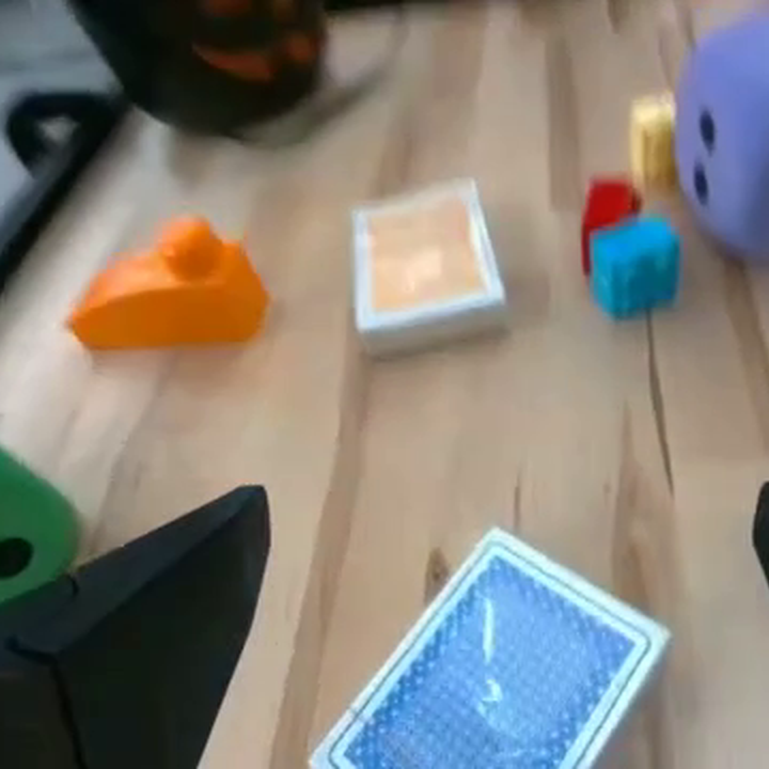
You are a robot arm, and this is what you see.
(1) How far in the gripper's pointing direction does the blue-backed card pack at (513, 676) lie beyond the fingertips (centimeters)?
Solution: about 6.0 cm
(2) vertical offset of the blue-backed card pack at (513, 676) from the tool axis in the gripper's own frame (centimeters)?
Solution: down by 8.8 cm
